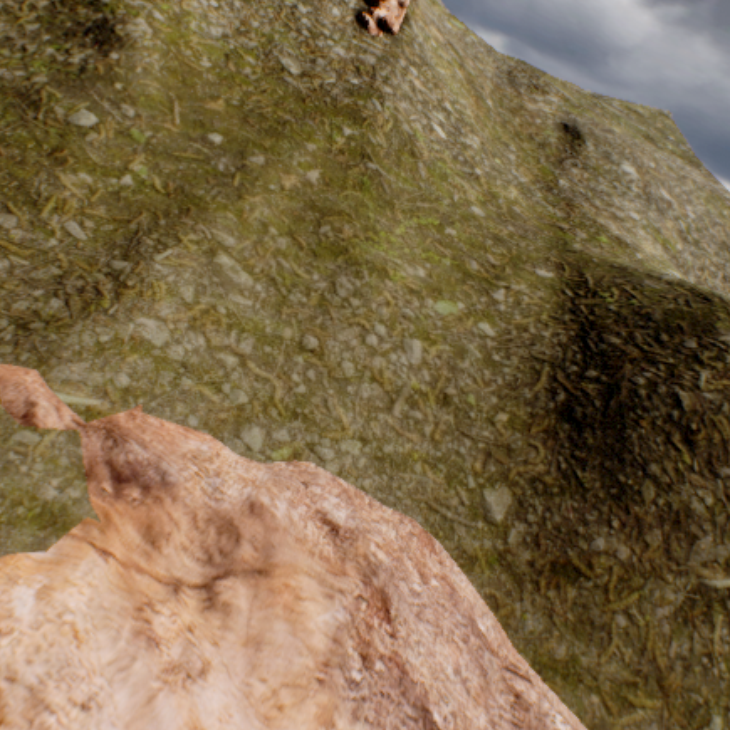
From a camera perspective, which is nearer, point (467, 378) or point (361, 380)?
point (361, 380)

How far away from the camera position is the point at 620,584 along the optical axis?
21631 millimetres

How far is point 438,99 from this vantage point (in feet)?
136

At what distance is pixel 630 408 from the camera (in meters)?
24.9

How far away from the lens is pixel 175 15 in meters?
32.5

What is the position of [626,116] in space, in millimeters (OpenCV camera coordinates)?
(37759, -35897, 73153)

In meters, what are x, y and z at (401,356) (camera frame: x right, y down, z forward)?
(1.74, -0.52, 25.25)

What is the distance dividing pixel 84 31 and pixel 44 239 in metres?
16.3

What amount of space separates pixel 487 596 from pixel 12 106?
30.9 meters

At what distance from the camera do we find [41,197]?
23040mm

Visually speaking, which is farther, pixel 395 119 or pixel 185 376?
pixel 395 119

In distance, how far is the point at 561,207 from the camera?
4189 cm

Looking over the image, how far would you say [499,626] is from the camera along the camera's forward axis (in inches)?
795

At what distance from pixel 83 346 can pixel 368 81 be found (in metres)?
28.4

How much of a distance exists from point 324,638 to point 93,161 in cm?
2304

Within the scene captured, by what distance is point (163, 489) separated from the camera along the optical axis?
17.7 metres

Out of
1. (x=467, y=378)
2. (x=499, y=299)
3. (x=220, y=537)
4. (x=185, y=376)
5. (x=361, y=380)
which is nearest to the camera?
(x=220, y=537)

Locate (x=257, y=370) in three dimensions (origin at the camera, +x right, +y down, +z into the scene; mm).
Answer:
(-4358, 90, 22056)

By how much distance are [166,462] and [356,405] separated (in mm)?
8008

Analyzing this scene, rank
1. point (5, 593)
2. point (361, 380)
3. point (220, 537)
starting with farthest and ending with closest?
point (361, 380)
point (220, 537)
point (5, 593)

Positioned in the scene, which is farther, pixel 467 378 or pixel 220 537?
pixel 467 378

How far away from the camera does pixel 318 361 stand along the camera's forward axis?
76.7ft

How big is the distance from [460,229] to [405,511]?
18.8 metres
